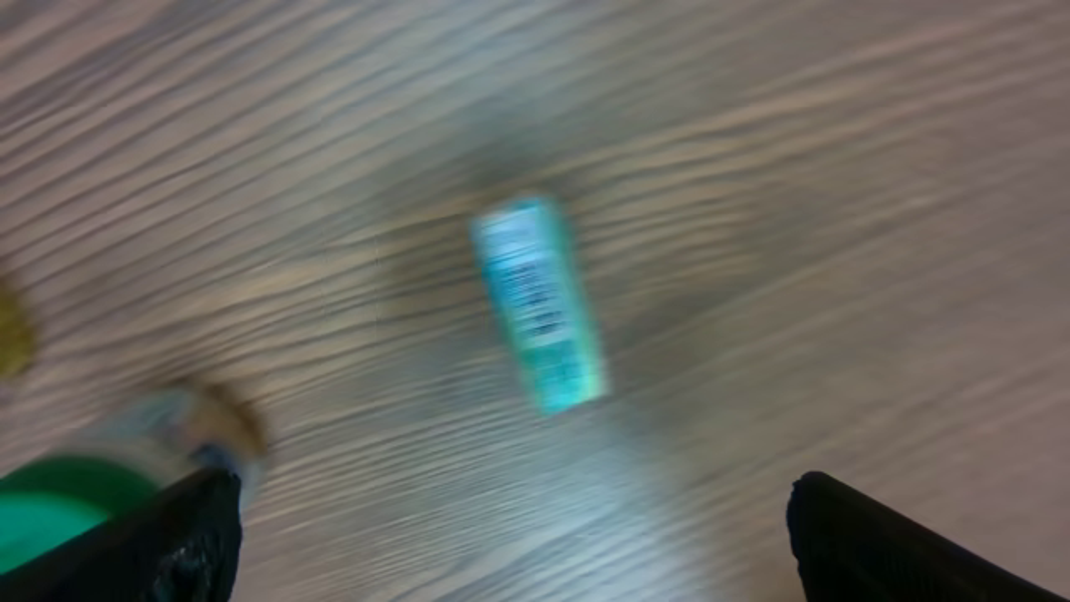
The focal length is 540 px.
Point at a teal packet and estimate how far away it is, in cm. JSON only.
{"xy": [522, 236], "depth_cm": 17.1}
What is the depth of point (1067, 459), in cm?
27.3
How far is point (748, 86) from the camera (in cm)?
22.0
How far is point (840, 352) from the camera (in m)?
0.251
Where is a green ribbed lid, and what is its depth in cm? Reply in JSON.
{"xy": [64, 494], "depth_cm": 15.6}
